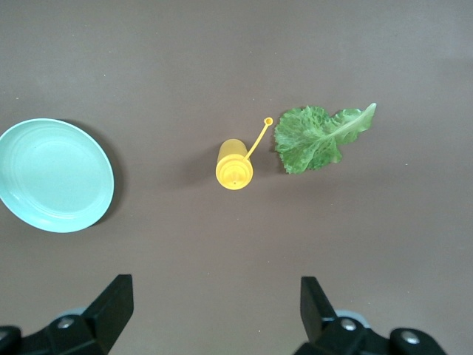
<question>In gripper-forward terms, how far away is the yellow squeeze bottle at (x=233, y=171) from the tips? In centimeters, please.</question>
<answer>20.0 cm</answer>
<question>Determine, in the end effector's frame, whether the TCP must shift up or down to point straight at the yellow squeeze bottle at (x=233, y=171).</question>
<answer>up</answer>
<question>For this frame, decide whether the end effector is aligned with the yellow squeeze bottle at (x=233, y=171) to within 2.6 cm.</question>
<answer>no</answer>
